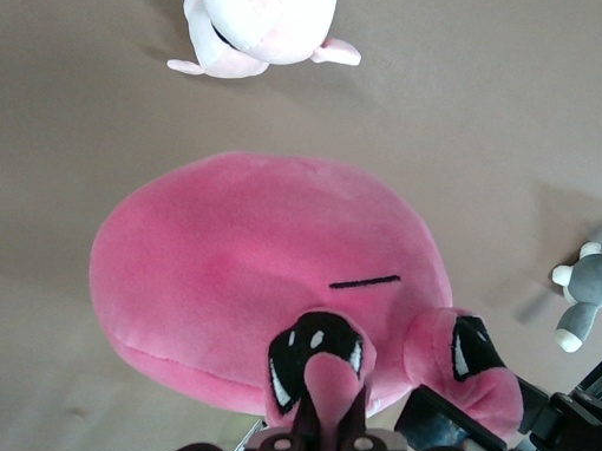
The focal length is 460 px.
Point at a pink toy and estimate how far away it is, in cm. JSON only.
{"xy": [257, 279], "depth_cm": 18.9}
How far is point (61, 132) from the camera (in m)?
0.459
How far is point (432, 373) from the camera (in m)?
0.173
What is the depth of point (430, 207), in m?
0.689
